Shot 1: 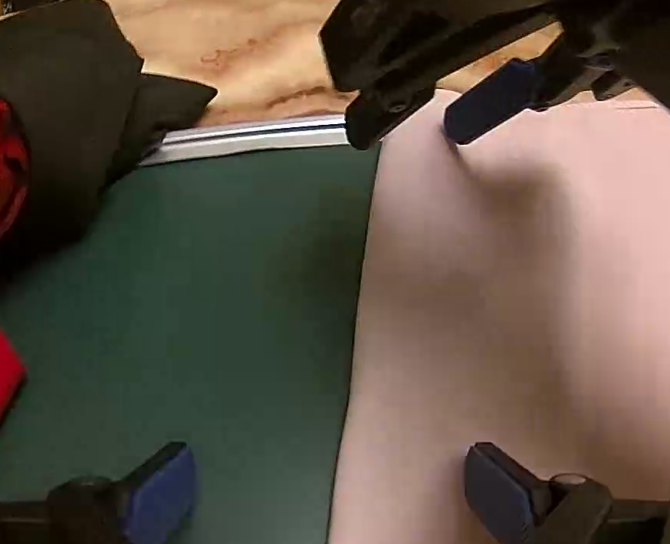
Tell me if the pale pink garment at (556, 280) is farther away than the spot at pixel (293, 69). No
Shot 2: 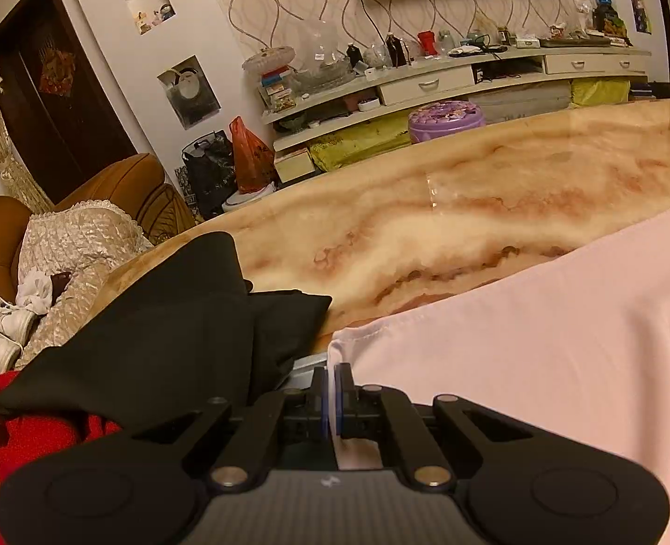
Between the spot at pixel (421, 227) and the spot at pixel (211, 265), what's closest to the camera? The spot at pixel (211, 265)
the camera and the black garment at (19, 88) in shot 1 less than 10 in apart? Yes
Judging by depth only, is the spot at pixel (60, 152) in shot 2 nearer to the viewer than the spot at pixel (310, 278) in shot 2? No
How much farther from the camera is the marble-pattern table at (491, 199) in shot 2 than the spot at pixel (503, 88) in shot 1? 4.3 in
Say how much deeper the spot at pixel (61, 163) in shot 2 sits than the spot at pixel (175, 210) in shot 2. ~19.2 in
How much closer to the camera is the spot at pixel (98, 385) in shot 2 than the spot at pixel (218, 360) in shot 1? 3.1 in
